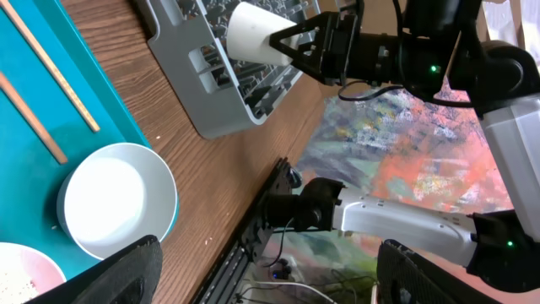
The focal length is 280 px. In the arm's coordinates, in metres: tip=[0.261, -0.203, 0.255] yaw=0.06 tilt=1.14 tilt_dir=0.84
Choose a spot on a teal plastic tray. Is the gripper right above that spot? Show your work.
Teal plastic tray: pixel (32, 174)
Where the gripper would land: (9, 228)
Error right in the image ≈ 0.007 m
Error up in the image ≈ 0.048 m
Image right, in the arm's axes = (cos(yaw), sin(yaw)) = (cos(0.06), sin(0.06)) = (0.998, 0.060)
Image up, in the arm's axes = (-sin(yaw), cos(yaw)) = (-0.060, 0.998)
Move = error right × image right + error up × image up = 0.007 × (0.998, 0.060) + 0.048 × (-0.060, 0.998) = (0.004, 0.048) m
Target = tip + move = (0.261, -0.203) + (0.004, 0.048) = (0.265, -0.155) m
Length of the move = √(0.004² + 0.048²) = 0.048 m
Lined up (within 0.02 m)? 0.048 ≥ 0.02, so no
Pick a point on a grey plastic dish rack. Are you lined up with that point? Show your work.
Grey plastic dish rack: pixel (231, 91)
Where the gripper would land: (9, 228)
Error right in the image ≈ 0.179 m
Error up in the image ≈ 0.181 m
Image right, in the arm's axes = (cos(yaw), sin(yaw)) = (cos(0.06), sin(0.06)) = (0.998, 0.060)
Image up, in the arm's axes = (-sin(yaw), cos(yaw)) = (-0.060, 0.998)
Move = error right × image right + error up × image up = 0.179 × (0.998, 0.060) + 0.181 × (-0.060, 0.998) = (0.168, 0.191) m
Target = tip + move = (0.261, -0.203) + (0.168, 0.191) = (0.429, -0.012) m
Length of the move = √(0.168² + 0.191²) = 0.254 m
Lined up (within 0.02 m)? 0.254 ≥ 0.02, so no
